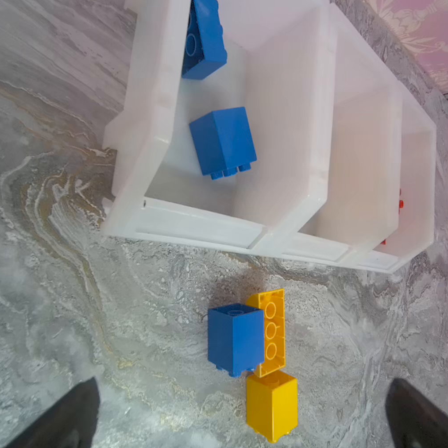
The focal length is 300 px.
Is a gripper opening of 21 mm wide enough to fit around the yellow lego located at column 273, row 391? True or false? false
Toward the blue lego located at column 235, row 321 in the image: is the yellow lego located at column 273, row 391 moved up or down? up
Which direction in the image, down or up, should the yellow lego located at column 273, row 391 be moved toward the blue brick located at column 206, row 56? up
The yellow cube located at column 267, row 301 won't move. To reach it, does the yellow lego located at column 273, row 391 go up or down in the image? up
